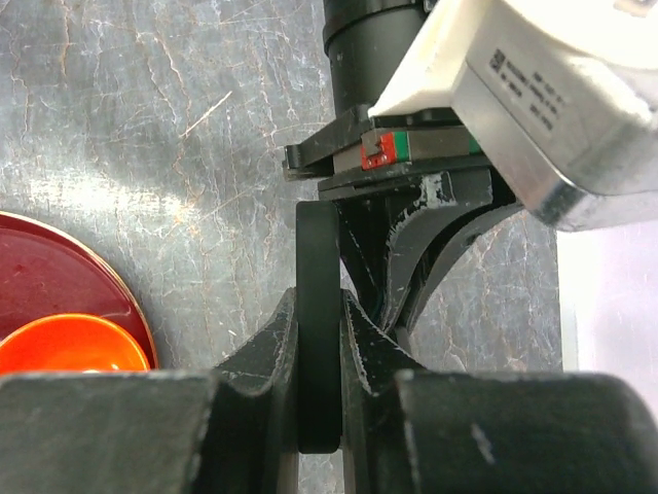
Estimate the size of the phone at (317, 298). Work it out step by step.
Actual span ~ 6.9 cm
Opposite edges: (317, 201), (319, 453)
Span in the image = sqrt((319 - 317)**2 + (453 - 201)**2) = 252 px
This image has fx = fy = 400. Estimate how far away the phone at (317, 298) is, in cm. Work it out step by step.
Distance = focal length * actual span / span in the image = 400 * 6.9 / 252 = 11.0 cm
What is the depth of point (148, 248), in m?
0.358
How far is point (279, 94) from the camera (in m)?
0.407
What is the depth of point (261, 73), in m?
0.406
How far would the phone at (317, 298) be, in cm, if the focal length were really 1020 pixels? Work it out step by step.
Distance = focal length * actual span / span in the image = 1020 * 6.9 / 252 = 27.9 cm
